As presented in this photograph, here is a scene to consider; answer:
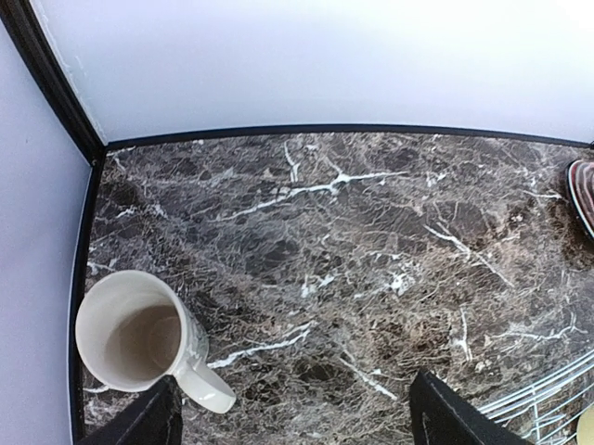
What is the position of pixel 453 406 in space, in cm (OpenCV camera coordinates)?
(4.2, 4.7, 6.5)

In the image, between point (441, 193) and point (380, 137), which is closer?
point (441, 193)

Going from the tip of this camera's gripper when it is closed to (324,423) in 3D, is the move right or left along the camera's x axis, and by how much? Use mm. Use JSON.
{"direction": "right", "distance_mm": 35}

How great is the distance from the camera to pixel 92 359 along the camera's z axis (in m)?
0.194

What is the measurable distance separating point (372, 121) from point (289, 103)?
0.490 ft

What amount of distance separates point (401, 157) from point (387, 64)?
0.468 ft

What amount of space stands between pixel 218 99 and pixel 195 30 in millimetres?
119

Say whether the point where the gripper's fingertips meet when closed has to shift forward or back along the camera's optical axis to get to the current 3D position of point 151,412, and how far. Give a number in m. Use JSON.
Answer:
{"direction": "back", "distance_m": 0.022}

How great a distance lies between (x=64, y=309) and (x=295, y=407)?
0.319 metres

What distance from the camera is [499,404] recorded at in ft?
0.997

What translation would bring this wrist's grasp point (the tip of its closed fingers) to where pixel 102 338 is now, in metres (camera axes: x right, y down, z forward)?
(-0.158, 0.042, 0.130)

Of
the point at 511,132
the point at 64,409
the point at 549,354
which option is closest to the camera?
the point at 64,409

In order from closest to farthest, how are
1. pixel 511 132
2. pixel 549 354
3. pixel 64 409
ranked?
pixel 64 409 < pixel 549 354 < pixel 511 132

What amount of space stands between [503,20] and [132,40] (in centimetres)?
50.5

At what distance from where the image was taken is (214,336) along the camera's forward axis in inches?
13.17

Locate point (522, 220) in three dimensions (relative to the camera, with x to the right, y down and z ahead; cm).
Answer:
(38.6, -0.6, 43.0)

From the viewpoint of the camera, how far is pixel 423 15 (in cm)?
32.6

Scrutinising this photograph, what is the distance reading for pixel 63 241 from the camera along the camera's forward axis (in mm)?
368

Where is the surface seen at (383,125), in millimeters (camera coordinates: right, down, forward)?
(159, -165, 504)

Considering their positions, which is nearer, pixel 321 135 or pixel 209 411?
pixel 209 411

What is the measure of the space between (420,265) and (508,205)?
215 mm

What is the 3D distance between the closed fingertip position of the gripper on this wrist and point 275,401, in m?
0.255

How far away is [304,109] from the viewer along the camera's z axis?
1.538 feet

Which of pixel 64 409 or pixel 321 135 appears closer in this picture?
pixel 64 409

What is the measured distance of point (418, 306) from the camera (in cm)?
36.2

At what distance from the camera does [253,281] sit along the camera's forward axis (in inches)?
14.42

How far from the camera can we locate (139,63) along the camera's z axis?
35.0 centimetres
